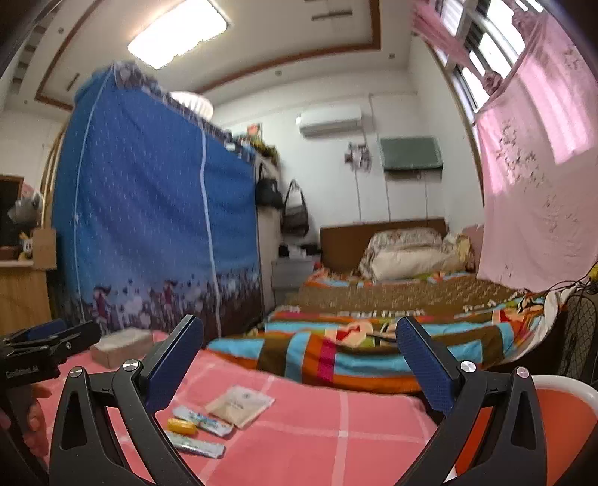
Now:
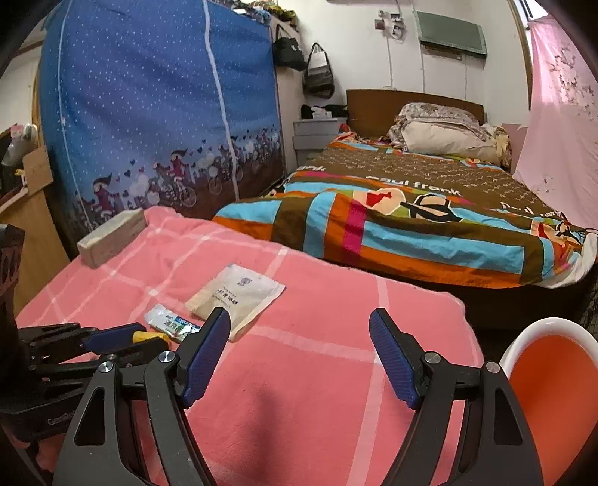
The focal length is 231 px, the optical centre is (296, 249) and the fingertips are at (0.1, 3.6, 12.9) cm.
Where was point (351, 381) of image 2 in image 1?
[325, 448]
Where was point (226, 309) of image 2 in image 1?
[235, 411]
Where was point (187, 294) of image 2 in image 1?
[203, 401]
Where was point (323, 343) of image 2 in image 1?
[304, 428]
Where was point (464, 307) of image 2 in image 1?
[417, 401]
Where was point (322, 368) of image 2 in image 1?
[305, 442]
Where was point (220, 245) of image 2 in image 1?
[224, 372]
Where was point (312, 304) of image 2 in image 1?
[295, 408]
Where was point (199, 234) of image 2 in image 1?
[204, 362]
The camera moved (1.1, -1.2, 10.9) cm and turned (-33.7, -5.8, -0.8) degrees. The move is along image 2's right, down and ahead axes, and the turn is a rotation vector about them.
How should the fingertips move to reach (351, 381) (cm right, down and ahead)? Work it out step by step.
In image 1: (325, 448)
Lens distortion: too large to triangulate
Depth ~ 12.5 cm
Right of the camera ~ 3.5 cm
Down from the camera ~ 8.3 cm
Offset = (right, down, depth) - fingertips = (3.5, 8.3, 12.5) - (0.1, 3.6, 12.9) = (3.4, 4.7, -0.4) cm
If I closed now, would that point be between the fingertips? no
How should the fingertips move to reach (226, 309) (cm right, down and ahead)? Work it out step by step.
In image 1: (235, 411)
Lens distortion: too large to triangulate
Depth ~ 17.4 cm
Right of the camera ~ -5.6 cm
Down from the camera ~ 4.8 cm
Offset = (right, down, depth) - fingertips = (-5.6, 4.8, 17.4) - (0.1, 3.6, 12.9) = (-5.7, 1.2, 4.5) cm
If I closed now, would that point be between the fingertips? no
